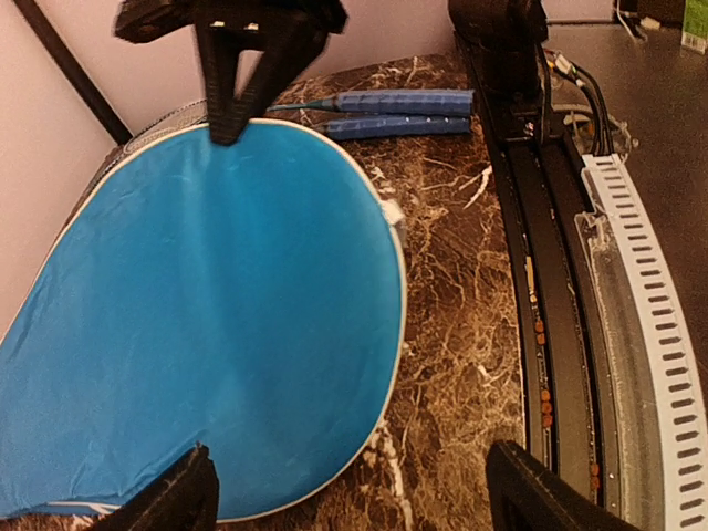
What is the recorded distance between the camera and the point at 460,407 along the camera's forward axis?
0.719 ft

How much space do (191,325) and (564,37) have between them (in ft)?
1.94

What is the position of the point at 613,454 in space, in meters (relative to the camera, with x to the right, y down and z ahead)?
(0.159, 0.111, 0.167)

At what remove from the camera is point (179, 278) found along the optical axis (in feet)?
0.62

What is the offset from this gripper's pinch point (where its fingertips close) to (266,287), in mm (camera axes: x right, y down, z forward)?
(-41, -44, 90)

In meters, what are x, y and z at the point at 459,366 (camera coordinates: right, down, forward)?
(0.075, 0.065, 0.234)

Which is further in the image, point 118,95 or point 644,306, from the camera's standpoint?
point 118,95

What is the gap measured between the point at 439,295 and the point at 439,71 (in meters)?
0.33

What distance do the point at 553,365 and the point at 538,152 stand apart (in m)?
0.21

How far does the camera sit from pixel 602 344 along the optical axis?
206mm

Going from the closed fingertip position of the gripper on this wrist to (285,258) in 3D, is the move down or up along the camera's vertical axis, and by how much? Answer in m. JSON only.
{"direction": "up", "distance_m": 0.058}

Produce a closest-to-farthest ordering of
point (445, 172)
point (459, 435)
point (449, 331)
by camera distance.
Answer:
point (459, 435)
point (449, 331)
point (445, 172)

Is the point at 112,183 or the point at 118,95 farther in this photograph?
the point at 118,95

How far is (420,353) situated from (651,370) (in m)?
0.16

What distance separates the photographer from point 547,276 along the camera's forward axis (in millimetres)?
248

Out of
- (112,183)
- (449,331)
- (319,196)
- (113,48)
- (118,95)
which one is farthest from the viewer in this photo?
(118,95)

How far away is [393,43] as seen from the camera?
1.740 ft

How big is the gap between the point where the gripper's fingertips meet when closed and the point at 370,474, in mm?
142

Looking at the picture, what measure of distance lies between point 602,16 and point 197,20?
629mm

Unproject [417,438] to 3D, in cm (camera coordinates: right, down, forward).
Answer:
(4.5, 10.6, 21.6)

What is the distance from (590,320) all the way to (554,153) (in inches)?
6.73

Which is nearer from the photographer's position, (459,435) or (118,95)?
(459,435)

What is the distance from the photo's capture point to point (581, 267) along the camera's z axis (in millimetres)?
240

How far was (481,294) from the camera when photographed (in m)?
0.26

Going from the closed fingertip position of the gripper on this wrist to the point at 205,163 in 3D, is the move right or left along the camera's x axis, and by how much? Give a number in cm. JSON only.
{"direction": "left", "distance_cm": 7.7}

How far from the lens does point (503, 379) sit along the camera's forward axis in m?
0.22

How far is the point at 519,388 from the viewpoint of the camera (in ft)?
0.70
